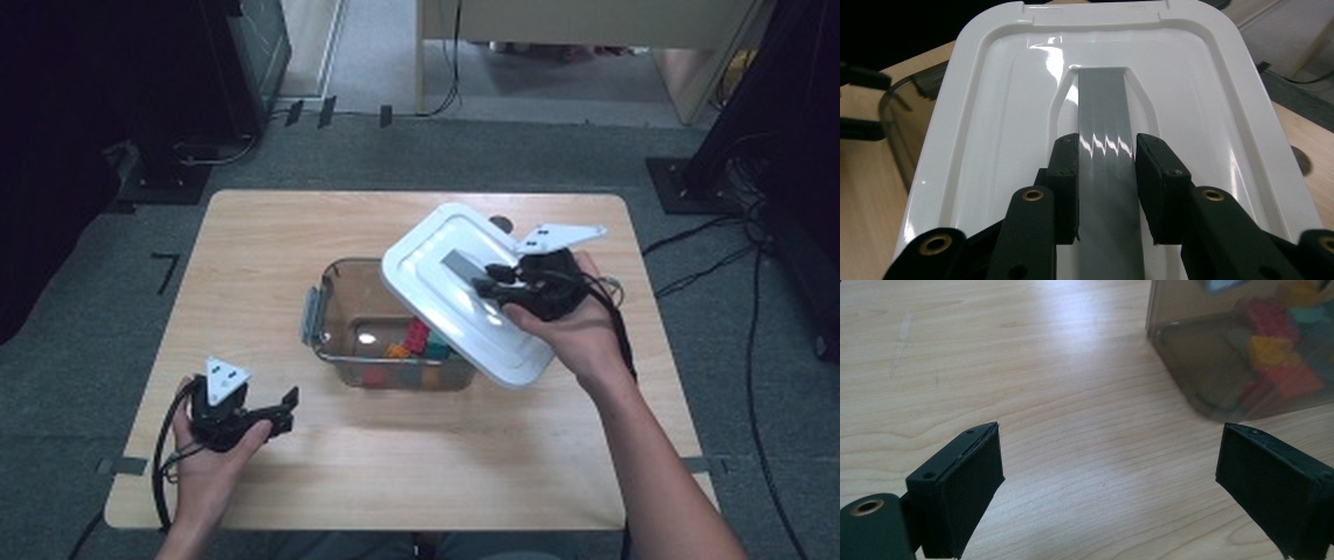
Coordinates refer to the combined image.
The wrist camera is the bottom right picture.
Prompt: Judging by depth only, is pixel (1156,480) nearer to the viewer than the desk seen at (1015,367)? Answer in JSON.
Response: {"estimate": true}

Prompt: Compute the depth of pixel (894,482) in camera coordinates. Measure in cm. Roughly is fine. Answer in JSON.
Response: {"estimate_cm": 15}

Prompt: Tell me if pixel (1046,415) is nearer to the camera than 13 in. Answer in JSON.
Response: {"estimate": true}

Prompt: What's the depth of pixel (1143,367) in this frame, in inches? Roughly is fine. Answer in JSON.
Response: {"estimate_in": 8}

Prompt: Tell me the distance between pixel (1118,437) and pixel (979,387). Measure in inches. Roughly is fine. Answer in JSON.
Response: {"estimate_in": 4}

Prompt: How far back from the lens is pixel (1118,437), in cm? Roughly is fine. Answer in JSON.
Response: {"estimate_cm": 18}

